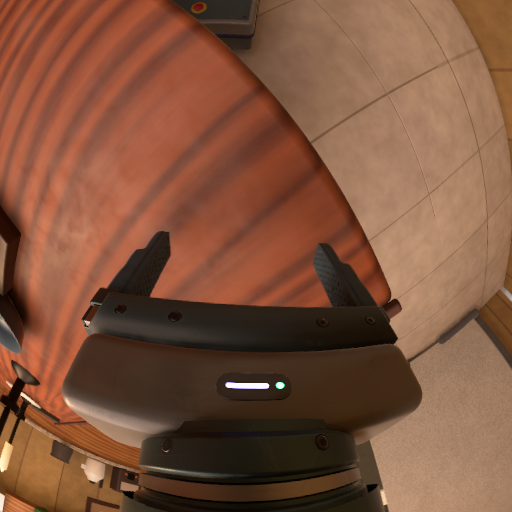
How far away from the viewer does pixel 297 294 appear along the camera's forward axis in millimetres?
225

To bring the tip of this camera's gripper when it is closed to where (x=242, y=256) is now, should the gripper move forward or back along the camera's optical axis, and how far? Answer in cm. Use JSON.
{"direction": "forward", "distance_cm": 3.5}

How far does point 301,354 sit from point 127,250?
0.626ft

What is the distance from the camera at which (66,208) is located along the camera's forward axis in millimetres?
160

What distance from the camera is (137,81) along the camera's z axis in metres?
0.116

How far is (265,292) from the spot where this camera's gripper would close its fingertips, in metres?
0.074

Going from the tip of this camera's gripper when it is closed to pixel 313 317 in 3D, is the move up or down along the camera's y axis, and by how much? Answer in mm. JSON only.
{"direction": "down", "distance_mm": 28}

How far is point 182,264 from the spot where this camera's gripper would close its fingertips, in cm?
7.1

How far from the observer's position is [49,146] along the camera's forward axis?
127 mm

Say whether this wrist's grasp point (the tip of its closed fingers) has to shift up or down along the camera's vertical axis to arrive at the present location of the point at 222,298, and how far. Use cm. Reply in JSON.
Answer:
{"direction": "down", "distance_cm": 4.9}

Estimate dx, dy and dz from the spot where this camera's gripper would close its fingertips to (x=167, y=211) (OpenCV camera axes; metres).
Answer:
(-0.065, -0.032, 0.010)

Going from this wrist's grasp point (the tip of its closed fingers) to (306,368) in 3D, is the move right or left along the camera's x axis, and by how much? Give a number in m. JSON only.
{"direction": "right", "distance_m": 0.023}

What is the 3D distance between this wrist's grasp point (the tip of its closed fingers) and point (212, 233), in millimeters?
38

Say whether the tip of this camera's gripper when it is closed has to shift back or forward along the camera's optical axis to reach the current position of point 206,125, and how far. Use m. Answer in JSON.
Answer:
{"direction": "back", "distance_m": 0.022}

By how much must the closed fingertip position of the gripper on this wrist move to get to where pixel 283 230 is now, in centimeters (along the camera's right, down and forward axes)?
(3.3, -1.6, 2.5)

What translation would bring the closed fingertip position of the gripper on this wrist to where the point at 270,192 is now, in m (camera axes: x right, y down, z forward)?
(0.021, -0.045, 0.007)

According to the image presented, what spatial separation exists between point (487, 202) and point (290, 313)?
1.981 meters

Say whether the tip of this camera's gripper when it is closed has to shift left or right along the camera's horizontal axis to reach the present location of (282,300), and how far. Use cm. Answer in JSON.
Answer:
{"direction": "right", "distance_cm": 3.7}

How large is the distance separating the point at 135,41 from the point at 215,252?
20.2cm

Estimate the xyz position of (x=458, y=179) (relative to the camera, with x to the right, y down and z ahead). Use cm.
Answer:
(124.2, -46.9, 89.7)
